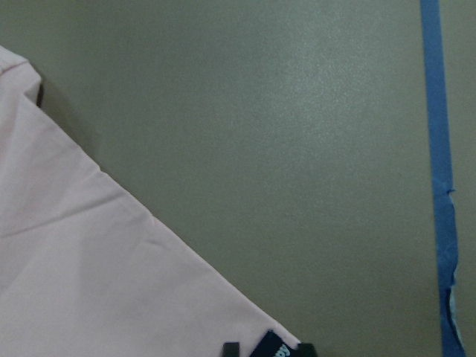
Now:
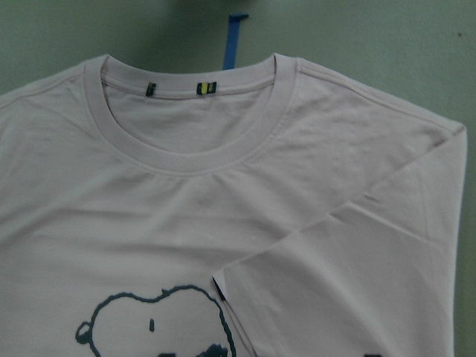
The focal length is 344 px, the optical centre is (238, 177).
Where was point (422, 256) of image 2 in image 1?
out of view
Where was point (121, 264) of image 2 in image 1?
out of view
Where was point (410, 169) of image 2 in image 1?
out of view
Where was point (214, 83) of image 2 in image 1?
out of view
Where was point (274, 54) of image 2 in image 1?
out of view
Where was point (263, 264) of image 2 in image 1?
out of view
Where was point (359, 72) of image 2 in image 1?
out of view
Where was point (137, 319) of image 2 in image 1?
out of view
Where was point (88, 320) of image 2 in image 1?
out of view
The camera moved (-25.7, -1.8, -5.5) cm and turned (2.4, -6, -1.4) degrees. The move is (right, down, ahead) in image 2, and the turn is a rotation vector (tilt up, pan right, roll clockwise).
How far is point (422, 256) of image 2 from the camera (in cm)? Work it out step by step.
Match in image 1: out of view, so can't triangulate
Depth by eye ≈ 24.0 cm
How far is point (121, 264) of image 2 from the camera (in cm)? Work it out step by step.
Match in image 1: out of view, so can't triangulate
Depth by eye ≈ 26.6 cm
